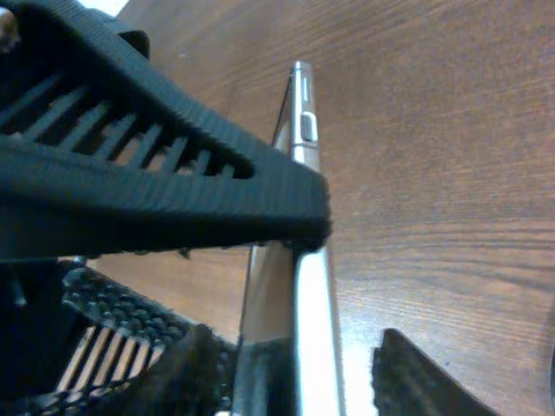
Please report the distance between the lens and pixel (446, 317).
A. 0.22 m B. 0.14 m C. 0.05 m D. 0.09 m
A
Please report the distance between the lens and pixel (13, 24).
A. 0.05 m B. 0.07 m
B
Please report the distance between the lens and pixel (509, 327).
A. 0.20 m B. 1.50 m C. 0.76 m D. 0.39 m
A
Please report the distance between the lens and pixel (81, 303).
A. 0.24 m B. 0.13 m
B
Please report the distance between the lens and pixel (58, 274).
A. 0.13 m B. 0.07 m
A
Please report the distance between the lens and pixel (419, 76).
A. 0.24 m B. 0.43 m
A
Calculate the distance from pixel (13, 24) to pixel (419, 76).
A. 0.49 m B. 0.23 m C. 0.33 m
B
